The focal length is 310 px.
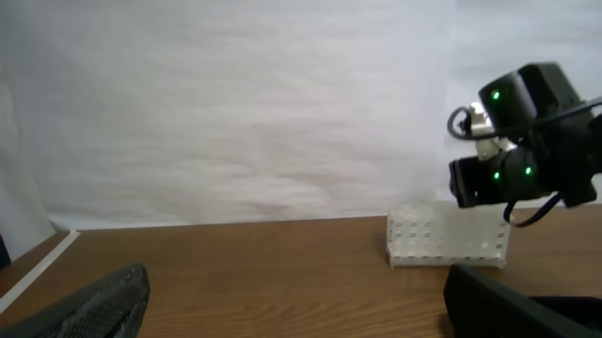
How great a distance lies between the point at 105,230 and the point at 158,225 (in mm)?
119

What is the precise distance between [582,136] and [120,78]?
716mm

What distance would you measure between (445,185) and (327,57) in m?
0.371

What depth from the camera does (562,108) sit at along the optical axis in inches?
10.74

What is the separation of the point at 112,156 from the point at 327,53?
20.07 inches

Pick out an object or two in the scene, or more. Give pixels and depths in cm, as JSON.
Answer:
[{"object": "plain white backdrop", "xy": [226, 112], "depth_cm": 62.8}]

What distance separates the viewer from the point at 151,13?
578 mm

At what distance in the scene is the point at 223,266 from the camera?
0.539 meters

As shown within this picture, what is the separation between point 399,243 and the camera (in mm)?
500

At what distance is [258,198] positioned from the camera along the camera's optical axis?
0.682 metres

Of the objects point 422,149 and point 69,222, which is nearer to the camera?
point 422,149

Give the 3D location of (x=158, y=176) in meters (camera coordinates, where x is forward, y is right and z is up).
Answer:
(0.677, -0.302, -0.016)

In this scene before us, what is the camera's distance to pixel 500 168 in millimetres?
349

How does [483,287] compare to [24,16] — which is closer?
[483,287]

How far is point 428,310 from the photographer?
41.1 cm

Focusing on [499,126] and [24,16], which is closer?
[499,126]

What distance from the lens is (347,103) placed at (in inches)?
24.21

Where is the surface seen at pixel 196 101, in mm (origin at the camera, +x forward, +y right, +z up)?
(624, -201, 140)
